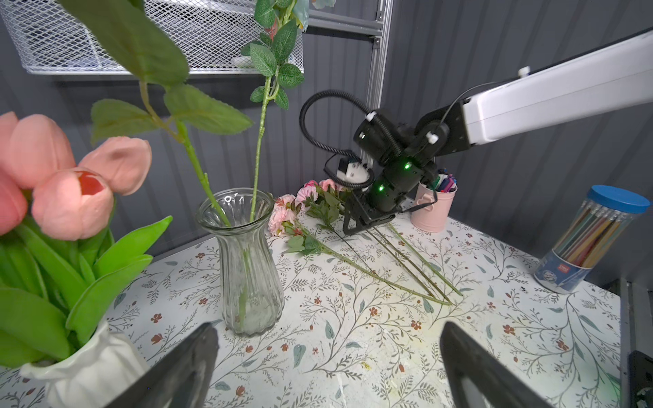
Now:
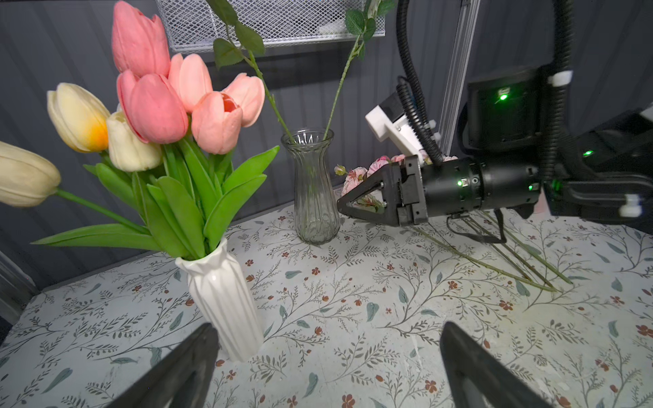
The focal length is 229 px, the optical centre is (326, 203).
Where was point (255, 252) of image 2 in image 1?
[165, 302]
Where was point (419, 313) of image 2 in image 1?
[344, 347]
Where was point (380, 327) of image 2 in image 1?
[307, 371]
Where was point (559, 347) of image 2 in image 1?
hidden
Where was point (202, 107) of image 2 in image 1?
[47, 189]
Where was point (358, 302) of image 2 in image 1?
[285, 346]
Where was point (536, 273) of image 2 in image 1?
[438, 290]
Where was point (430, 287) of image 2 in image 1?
[354, 317]
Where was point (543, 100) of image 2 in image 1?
moved
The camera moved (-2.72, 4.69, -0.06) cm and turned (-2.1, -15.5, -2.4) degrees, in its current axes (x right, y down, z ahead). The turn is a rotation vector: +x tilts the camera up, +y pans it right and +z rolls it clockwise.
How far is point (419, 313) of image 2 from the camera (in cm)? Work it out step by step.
In image 1: (344, 347)
Lens distortion: small, but non-square pixels can throw off triangulation
Depth by eye ~ 35.8 cm
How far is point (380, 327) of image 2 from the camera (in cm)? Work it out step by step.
In image 1: (307, 371)
Lens distortion: small, but non-square pixels can throw off triangulation
Depth by eye ~ 34.5 cm
